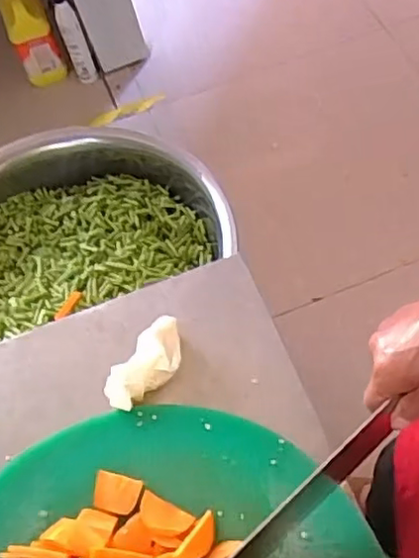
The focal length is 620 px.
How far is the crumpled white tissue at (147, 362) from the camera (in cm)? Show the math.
Edge pixels: (179, 333), (109, 403)
Actual size ≈ 9.9 cm
Size in pixels = √((179 - 109)² + (403 - 333)²) = 99 px
Distance = focal length × actual size / size in pixels = 620 × 9.9 / 99 = 62.0 cm
